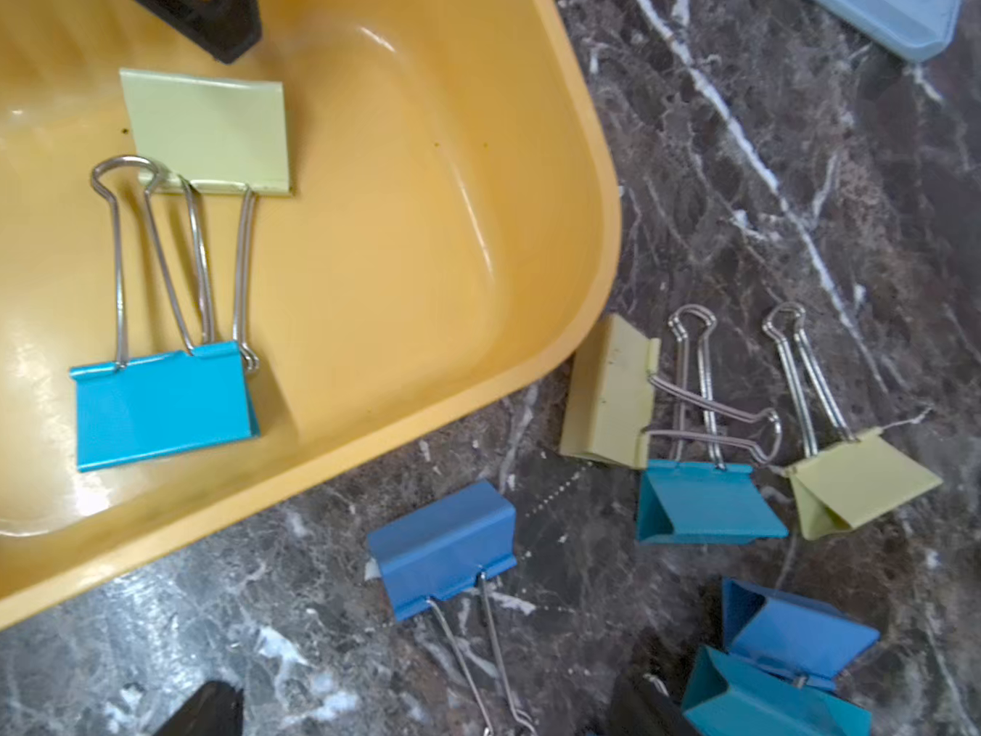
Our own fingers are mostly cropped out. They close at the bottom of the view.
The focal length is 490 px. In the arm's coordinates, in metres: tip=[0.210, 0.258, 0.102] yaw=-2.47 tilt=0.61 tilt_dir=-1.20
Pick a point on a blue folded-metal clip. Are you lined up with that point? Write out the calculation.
Blue folded-metal clip: at (165, 403)
Going straight down, the gripper lands at: (372, 603)
Offset right in the image ≈ -0.069 m
Offset up in the image ≈ 0.065 m
Image right, in the arm's axes = (cos(yaw), sin(yaw)) = (cos(-2.47), sin(-2.47)) = (-0.783, -0.622)
Image up, in the arm's axes = (-sin(yaw), cos(yaw)) = (0.622, -0.783)
Move = offset right * image right + offset up * image up = -0.069 * (-0.783, -0.622) + 0.065 * (0.622, -0.783) = (0.094, -0.008) m
Goal = tip + move = (0.210, 0.258) + (0.094, -0.008) = (0.304, 0.250) m
Distance to move = sqrt(0.094^2 + (-0.008)^2) = 0.094 m
Lined up (within 0.02 m)? 0.094 >= 0.02, so no
